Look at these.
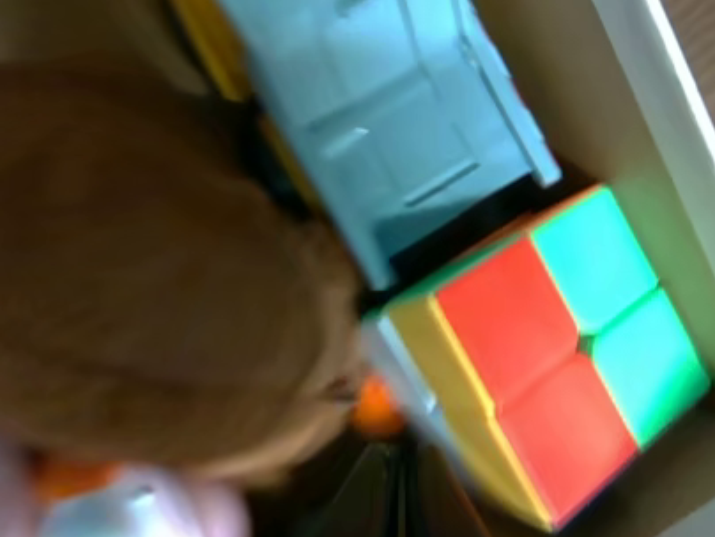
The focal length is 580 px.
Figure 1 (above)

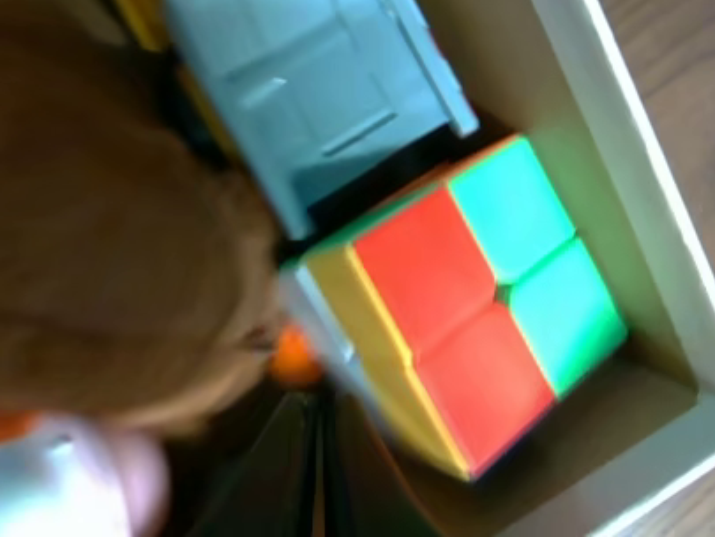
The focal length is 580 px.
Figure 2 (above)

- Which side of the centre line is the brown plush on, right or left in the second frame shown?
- left
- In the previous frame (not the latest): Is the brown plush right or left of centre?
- left
